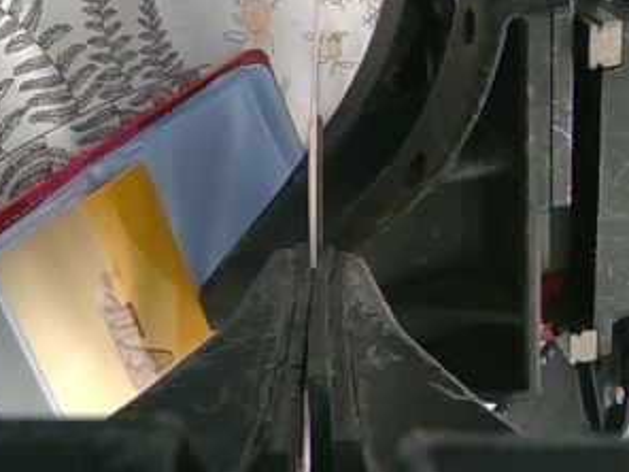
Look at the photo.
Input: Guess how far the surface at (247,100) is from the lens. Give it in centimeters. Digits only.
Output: 27.4
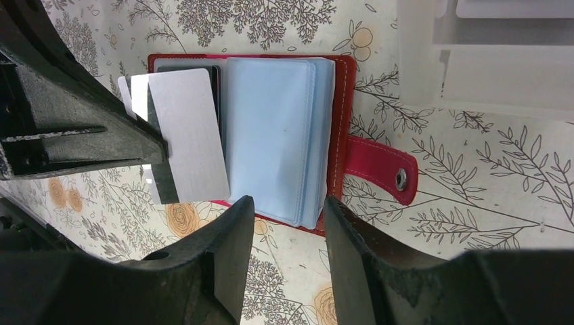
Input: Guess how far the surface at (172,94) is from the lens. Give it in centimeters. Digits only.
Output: 17.3
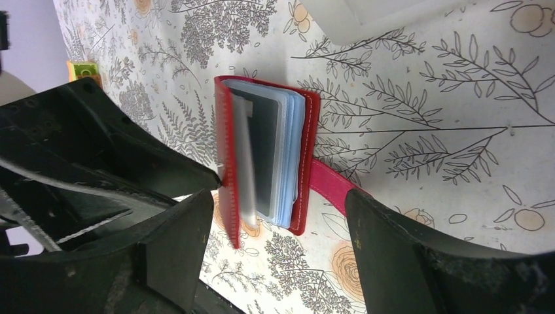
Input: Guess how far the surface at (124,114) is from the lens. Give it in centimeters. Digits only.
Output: 20.3
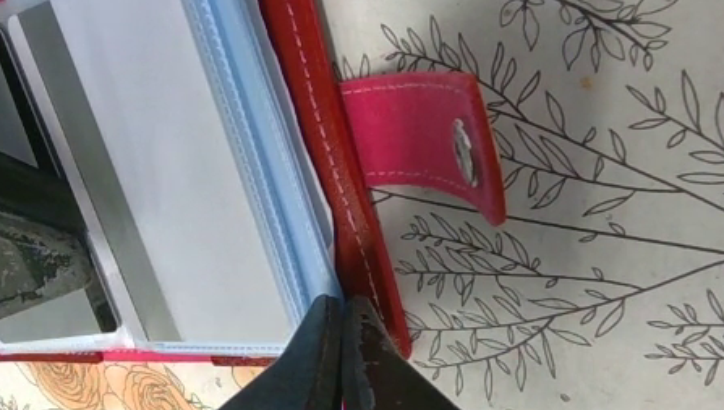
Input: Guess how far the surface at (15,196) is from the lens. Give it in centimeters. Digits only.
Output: 16.9
